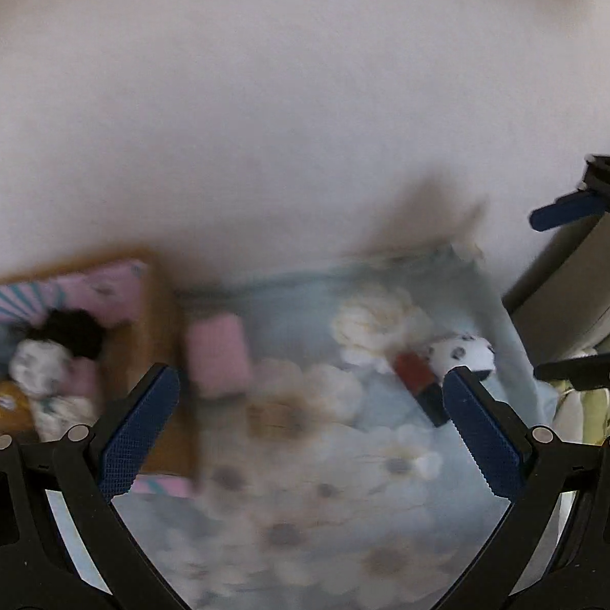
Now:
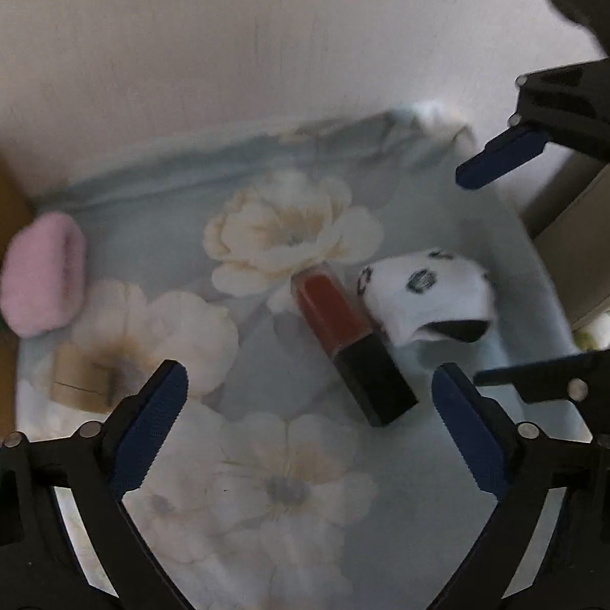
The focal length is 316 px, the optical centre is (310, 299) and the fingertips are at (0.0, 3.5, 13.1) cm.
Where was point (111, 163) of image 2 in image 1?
[250, 277]
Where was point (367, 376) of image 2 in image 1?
[437, 402]
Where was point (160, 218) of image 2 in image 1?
[295, 317]
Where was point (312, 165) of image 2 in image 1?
[388, 280]
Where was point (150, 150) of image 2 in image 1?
[281, 271]
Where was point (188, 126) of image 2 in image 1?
[312, 256]
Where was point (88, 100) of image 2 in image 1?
[244, 238]
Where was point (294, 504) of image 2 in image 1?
[401, 473]
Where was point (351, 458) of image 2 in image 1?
[427, 445]
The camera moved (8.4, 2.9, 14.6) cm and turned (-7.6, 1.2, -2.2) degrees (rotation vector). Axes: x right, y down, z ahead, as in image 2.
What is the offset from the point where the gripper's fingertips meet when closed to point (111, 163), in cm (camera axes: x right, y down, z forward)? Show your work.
Same point in image 1: (250, 277)
Lens distortion: too large to triangulate
Estimated depth: about 18.2 cm
Right of the camera: about -14.6 cm
Down from the camera: about -10.0 cm
From the fingertips = (right, down, depth) - fingertips = (-14.6, -10.0, 18.2) - (0.0, 3.5, 13.1) = (-14.6, -13.5, 5.1) cm
Is that point where the fingertips would close? no
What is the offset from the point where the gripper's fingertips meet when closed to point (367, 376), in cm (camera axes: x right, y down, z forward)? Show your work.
Same point in image 1: (437, 402)
Lens distortion: too large to triangulate
Estimated depth: about 14.4 cm
Right of the camera = (x - centre x) * depth / focal length = (367 - 310) * 14.4 / 316 = 2.6 cm
Down from the camera = (y - centre y) * depth / focal length = (376 - 299) * 14.4 / 316 = 3.5 cm
From the fingertips = (right, down, depth) - fingertips = (2.6, 3.5, 14.4) - (0.0, 3.5, 13.1) = (2.6, 0.0, 1.3) cm
Is that point where the fingertips would close? maybe
